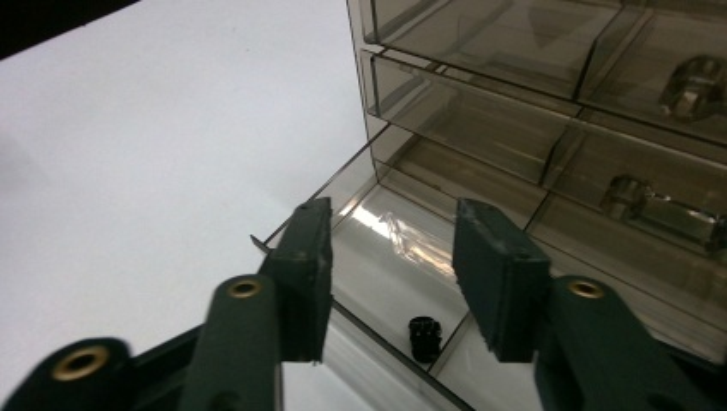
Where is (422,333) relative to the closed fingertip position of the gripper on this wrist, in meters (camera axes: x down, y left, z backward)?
(0.039, -0.012, -0.020)

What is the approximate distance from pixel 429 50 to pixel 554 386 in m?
0.104

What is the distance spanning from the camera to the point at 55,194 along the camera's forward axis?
0.219 metres

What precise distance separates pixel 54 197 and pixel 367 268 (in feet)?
0.636

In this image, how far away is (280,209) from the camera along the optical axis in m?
0.188

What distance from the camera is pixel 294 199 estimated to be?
0.192 metres

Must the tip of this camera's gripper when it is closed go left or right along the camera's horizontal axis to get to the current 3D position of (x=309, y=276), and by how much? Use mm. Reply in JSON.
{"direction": "left", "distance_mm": 19}

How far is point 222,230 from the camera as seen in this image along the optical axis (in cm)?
18.5

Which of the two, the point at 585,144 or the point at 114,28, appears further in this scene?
the point at 114,28

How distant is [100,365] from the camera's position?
0.177ft

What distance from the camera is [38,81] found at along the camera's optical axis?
1.025ft

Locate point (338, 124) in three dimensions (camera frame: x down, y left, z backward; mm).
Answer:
(-49, 15, -226)

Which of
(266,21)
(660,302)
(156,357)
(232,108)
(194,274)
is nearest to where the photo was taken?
(156,357)

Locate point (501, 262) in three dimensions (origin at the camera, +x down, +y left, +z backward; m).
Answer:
(0.010, -0.024, -0.066)

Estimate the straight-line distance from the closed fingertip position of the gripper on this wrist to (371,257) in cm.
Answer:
5.4

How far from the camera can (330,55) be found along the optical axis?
28.0 cm

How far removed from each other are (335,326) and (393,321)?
23mm

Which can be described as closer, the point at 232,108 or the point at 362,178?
the point at 362,178

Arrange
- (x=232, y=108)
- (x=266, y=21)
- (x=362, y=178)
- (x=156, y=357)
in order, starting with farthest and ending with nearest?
1. (x=266, y=21)
2. (x=232, y=108)
3. (x=362, y=178)
4. (x=156, y=357)

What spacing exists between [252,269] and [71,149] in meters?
0.176

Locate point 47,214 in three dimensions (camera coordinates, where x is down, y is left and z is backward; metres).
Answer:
(0.006, 0.178, -0.208)

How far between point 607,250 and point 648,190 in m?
0.049

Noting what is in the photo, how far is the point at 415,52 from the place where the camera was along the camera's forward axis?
12.8 cm

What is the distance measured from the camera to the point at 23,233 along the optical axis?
0.659ft

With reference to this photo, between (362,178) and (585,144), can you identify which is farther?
(362,178)

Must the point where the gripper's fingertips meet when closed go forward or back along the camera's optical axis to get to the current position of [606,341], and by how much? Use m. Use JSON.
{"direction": "back", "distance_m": 0.061}

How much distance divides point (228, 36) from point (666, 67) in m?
0.323
